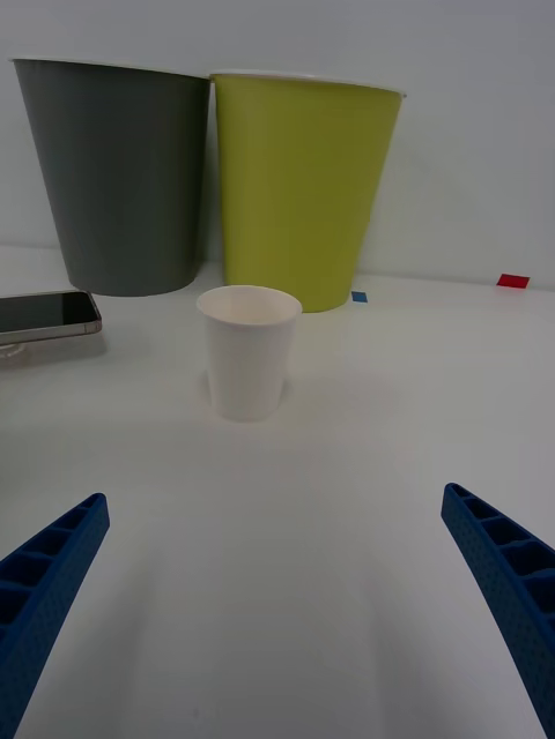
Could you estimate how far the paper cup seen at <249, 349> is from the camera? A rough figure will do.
About 29 centimetres.
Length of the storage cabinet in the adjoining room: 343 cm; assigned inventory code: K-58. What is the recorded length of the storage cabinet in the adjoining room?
The recorded length of the storage cabinet is 343 cm.
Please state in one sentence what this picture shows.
The picture shows a small white cup on a white surface, with a dark gray bin and a yellow-green bin behind it and a phone to the left.
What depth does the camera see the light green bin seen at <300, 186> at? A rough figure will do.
Maybe 44 centimetres.
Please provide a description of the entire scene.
A small white cup stands on a white surface in front of a dark gray bin and a yellow-green bin, which are placed side by side near a pale wall. A phone is partly visible at the left, and small blue and red pieces lie toward the right. Two blue gripper fingers extend into view from the lower left and lower right edges.
